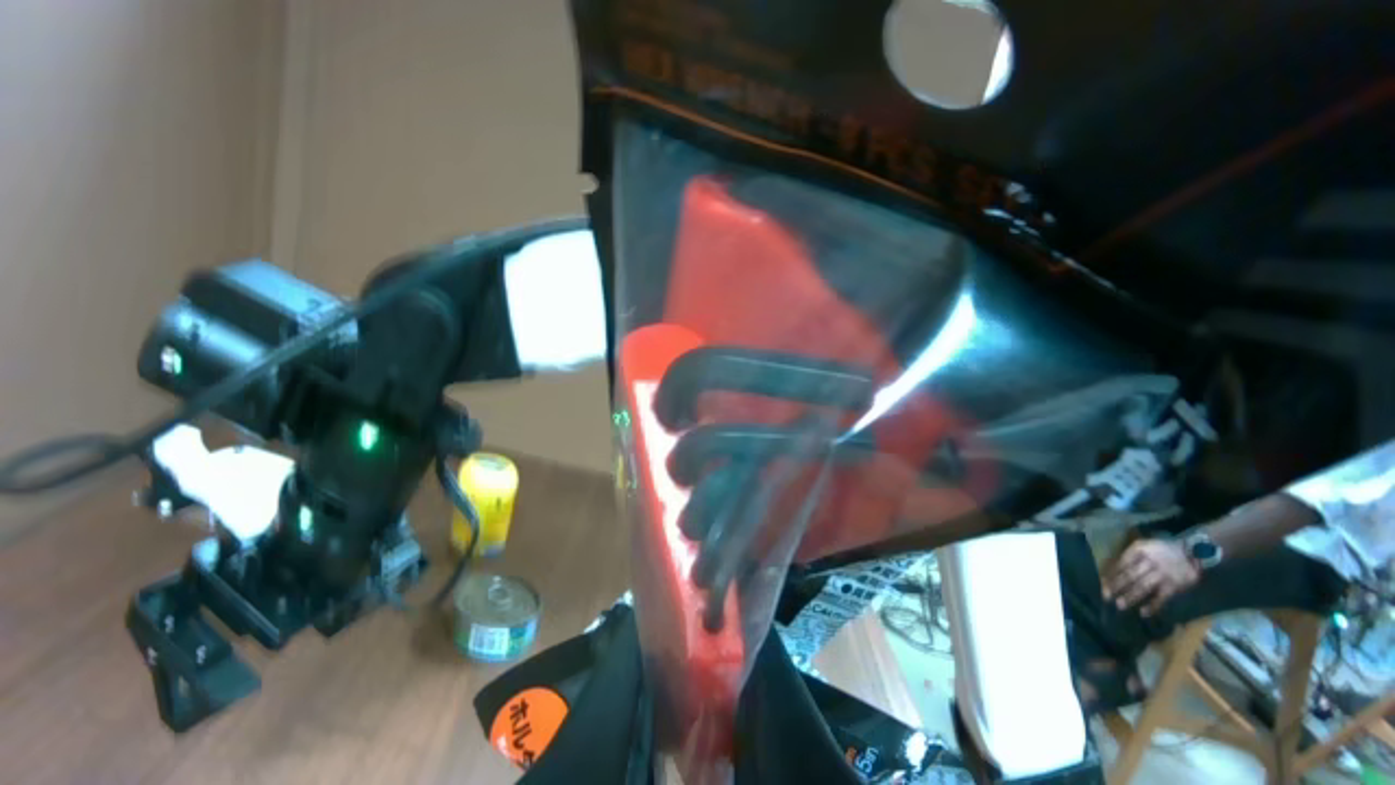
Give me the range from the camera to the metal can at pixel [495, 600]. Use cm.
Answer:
59.8 cm
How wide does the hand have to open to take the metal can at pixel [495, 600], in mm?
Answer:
66 mm
